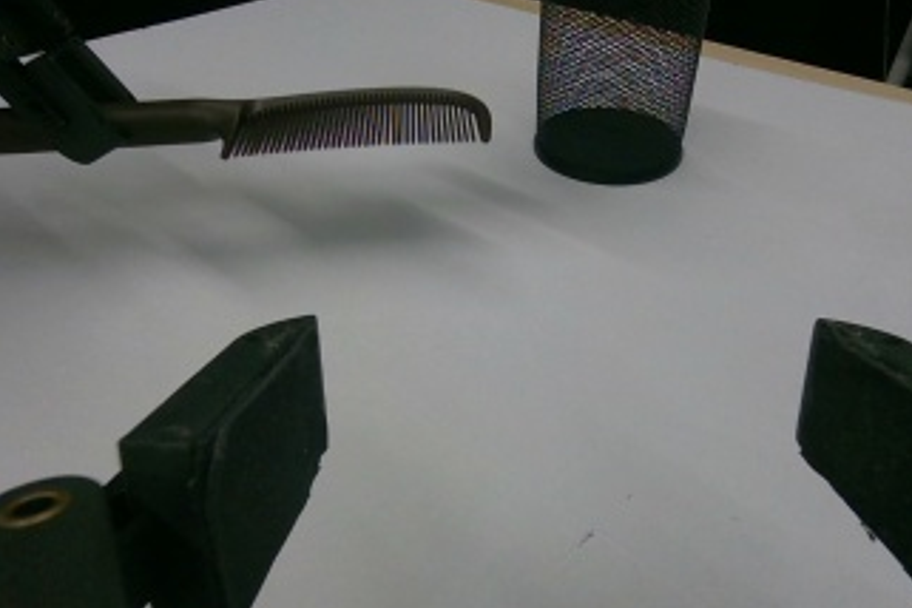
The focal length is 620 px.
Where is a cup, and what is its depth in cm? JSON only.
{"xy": [623, 21], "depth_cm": 26.8}
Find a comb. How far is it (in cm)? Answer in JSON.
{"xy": [339, 120], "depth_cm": 25.5}
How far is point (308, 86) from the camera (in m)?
0.41
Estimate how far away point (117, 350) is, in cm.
23.0
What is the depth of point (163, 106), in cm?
25.4
